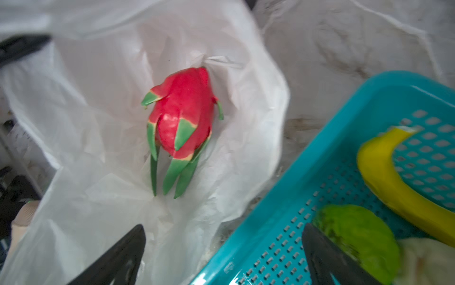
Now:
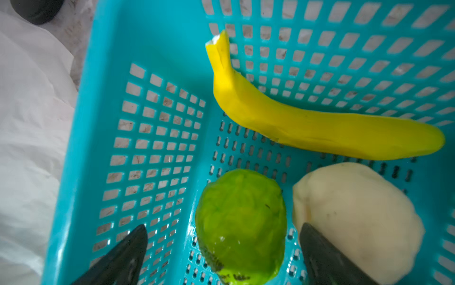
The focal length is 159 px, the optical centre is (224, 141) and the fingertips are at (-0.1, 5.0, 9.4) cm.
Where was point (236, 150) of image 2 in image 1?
[343, 191]
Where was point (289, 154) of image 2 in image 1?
[386, 216]
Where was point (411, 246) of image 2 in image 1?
out of view
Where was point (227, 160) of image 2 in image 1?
[332, 194]
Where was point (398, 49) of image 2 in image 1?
out of view
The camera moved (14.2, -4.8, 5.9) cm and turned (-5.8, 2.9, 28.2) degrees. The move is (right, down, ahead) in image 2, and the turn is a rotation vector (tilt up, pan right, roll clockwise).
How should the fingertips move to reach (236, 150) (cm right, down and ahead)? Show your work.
Match in image 1: (343, 191)
Lens distortion: small
With the camera's turn undone = (343, 191) rotated by (5.8, -2.9, -28.2) degrees = (335, 116)
Disparity in x = 335 - 236 = 99 px
Pixels from centre = 335 - 224 = 111 px
Depth = (focal length * move right - pixels from centre * move ahead) / disparity = (159 * 14.2 - 111 * 5.9) / 99 = (2257.8 - 654.9) / 99 = 1602.9 / 99 = 16.2 cm
Right of the camera = (x - centre x) * depth / focal length = (236 - 224) * 16.2 / 159 = 1.2 cm
Down from the camera = (y - centre y) * depth / focal length = (150 - 141) * 16.2 / 159 = 0.9 cm
Offset = (right, down, depth) - fingertips = (1.2, 0.9, 16.2) - (-0.1, 5.0, 9.4) = (1.3, -4.1, 6.8) cm
Between the fingers? no
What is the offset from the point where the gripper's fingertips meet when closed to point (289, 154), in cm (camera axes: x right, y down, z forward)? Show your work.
Match in image 1: (386, 216)
Lens distortion: small
With the camera's turn undone = (386, 216) rotated by (5.8, -2.9, -28.2) degrees = (379, 118)
Disparity in x = 379 - 289 = 90 px
Pixels from centre = 379 - 224 = 155 px
Depth = (focal length * move right - pixels from centre * move ahead) / disparity = (159 * 14.2 - 155 * 5.9) / 90 = (2257.8 - 914.5) / 90 = 1343.3 / 90 = 14.9 cm
Right of the camera = (x - centre x) * depth / focal length = (289 - 224) * 14.9 / 159 = 6.1 cm
Down from the camera = (y - centre y) * depth / focal length = (154 - 141) * 14.9 / 159 = 1.2 cm
Offset = (right, down, depth) - fingertips = (6.1, 1.2, 14.9) - (-0.1, 5.0, 9.4) = (6.2, -3.8, 5.5) cm
Between the fingers? no
